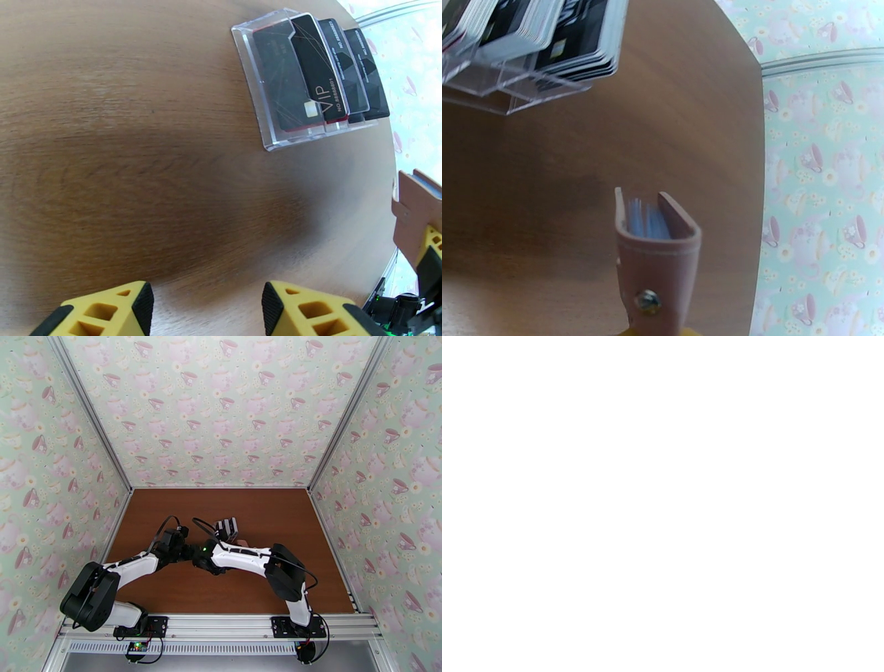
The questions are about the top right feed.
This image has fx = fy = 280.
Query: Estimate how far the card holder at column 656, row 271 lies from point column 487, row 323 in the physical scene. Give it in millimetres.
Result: 152 millimetres
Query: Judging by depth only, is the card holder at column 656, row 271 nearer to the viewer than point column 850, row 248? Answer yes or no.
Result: Yes
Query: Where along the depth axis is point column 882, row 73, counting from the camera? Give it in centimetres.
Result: 48.1 centimetres
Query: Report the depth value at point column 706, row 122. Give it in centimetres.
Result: 36.9 centimetres
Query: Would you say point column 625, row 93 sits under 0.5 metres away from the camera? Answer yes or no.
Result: Yes
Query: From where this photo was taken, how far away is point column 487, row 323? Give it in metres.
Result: 0.132 metres
